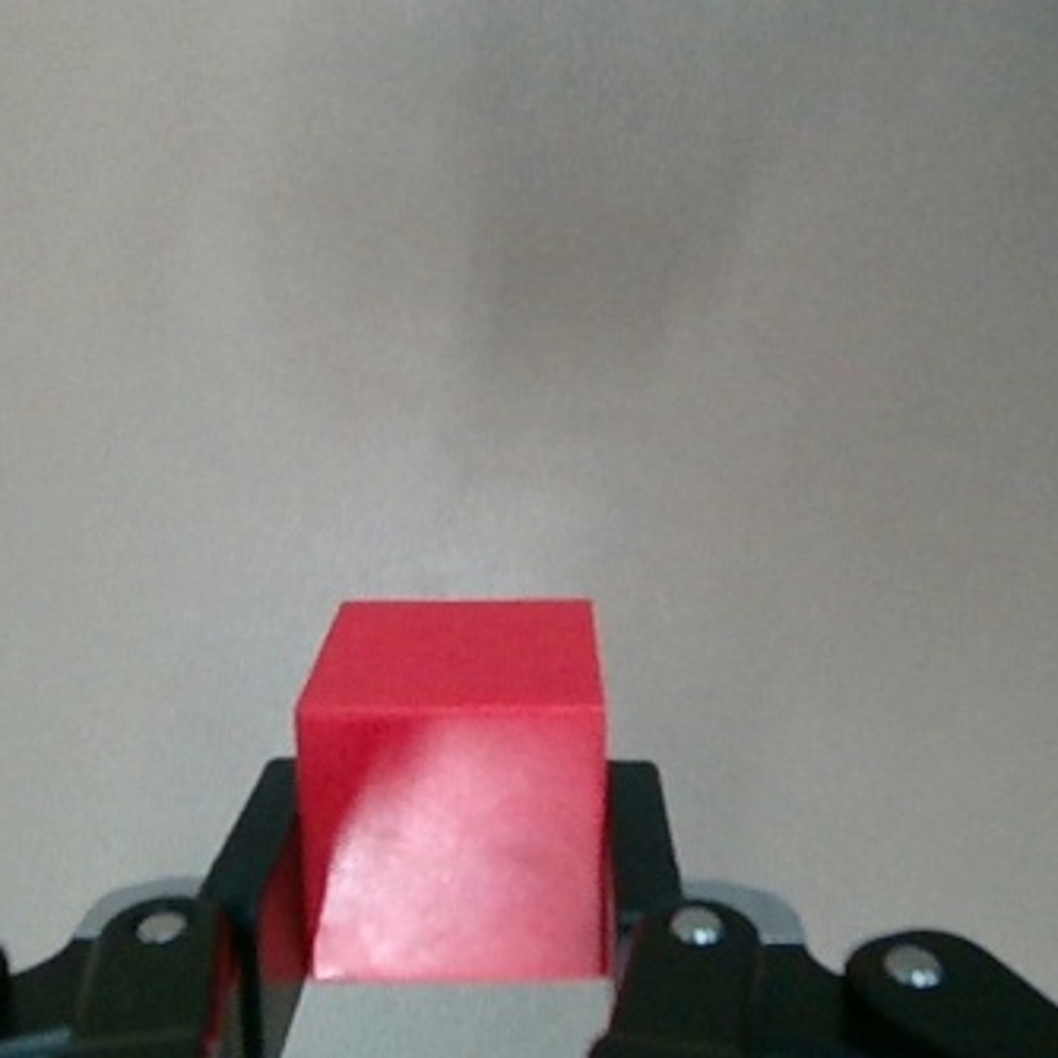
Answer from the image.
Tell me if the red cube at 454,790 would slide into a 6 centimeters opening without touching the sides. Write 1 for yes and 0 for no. 1
